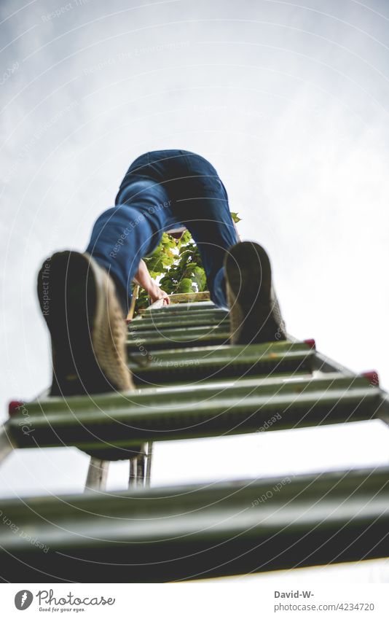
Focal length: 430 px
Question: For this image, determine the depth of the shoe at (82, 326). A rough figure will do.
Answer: 47 cm

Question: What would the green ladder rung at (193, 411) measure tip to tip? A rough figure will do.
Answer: 38 cm

